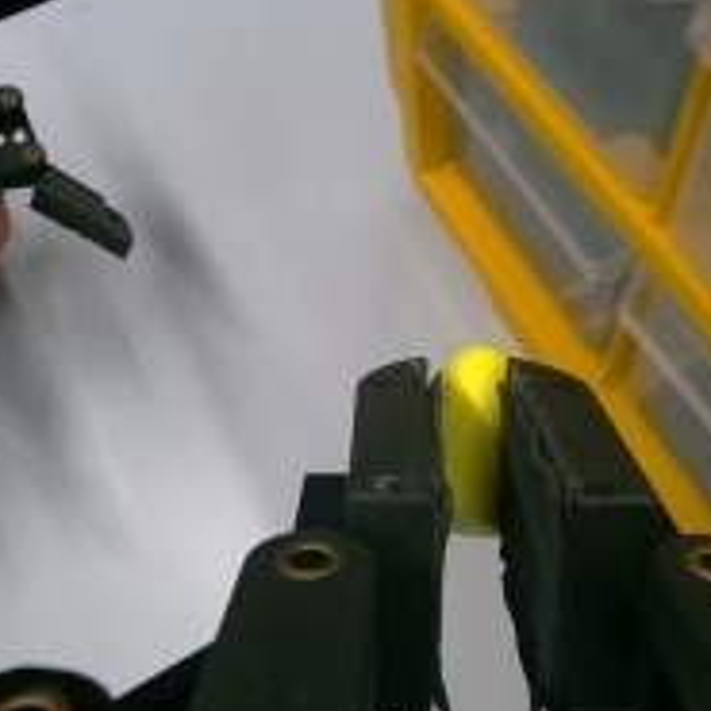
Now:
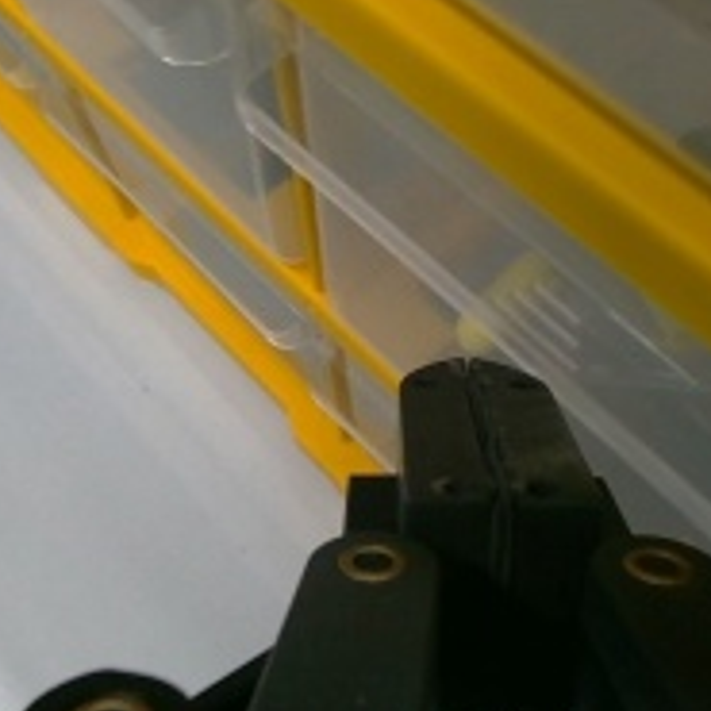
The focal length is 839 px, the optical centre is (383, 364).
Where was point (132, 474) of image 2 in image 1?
hidden
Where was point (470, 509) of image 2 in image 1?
on the gripper
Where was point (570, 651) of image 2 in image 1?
on the gripper
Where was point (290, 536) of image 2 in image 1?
out of view
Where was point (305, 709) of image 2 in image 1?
on the gripper
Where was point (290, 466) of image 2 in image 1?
out of view
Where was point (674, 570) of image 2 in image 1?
on the gripper
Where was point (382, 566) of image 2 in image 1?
on the gripper
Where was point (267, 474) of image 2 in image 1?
out of view
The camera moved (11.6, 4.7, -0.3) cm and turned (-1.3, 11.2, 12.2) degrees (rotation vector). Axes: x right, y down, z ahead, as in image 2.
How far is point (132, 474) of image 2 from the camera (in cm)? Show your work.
Same point in image 1: hidden, so can't triangulate
Depth ≈ 29.7 cm
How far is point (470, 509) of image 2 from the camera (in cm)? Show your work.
Same point in image 1: it moves with the camera, so can't triangulate
Depth ≈ 8.0 cm
